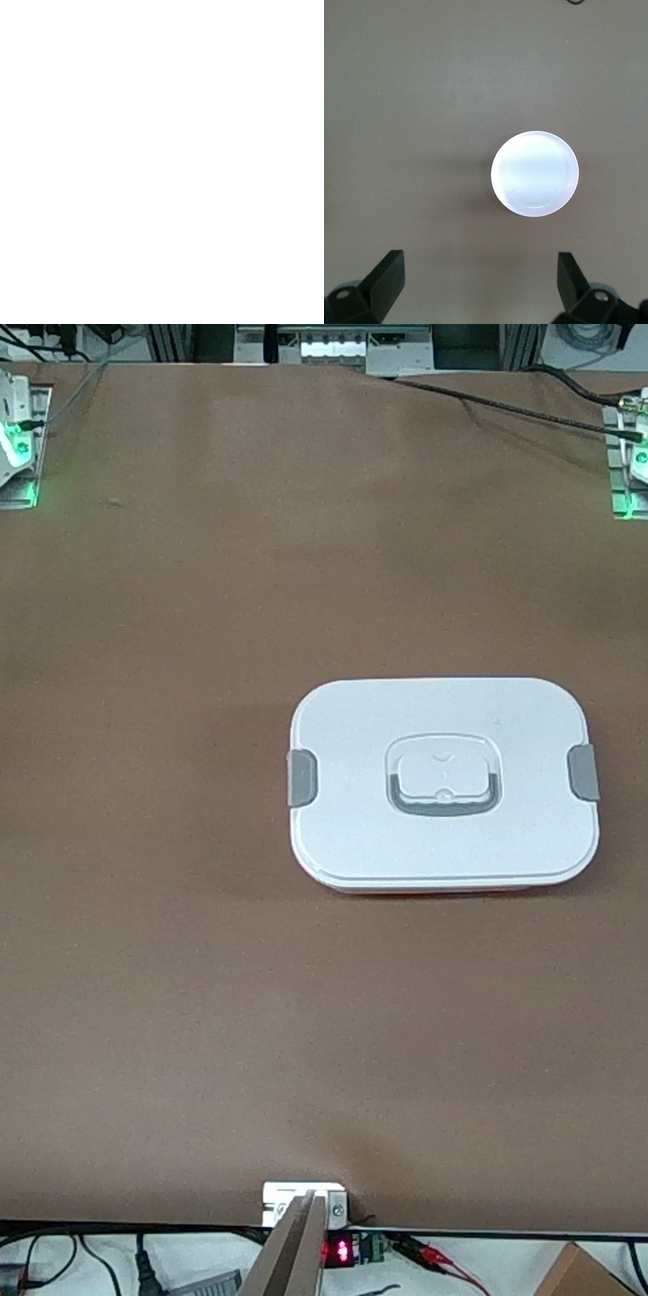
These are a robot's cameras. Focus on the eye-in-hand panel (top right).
Query: What's the horizontal offset of the pale plate at column 534, row 173 from the tool tip in this view, in millimetres?
Result: right by 89
Query: By how much should the gripper move forward to bring its tips level with the pale plate at column 534, row 173, in millimetres?
Result: 404
